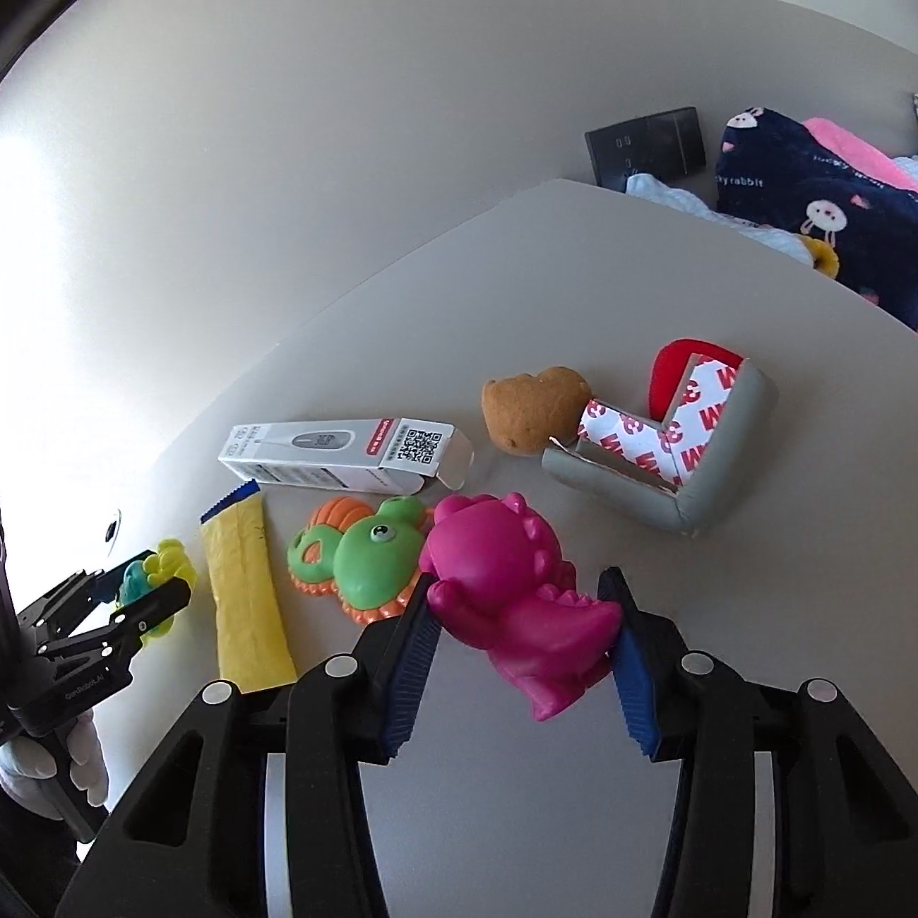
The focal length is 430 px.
Query: If a card slides sideways across the lens and the pink toy is still visible after the yellow pouch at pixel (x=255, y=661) is hidden, which side did the card come from, right or left?
Result: Left.
Query: Looking from the camera, where would a wedge on the pink toy stop it from drifting sideways into the yellow pouch, right or left?
Result: Left.
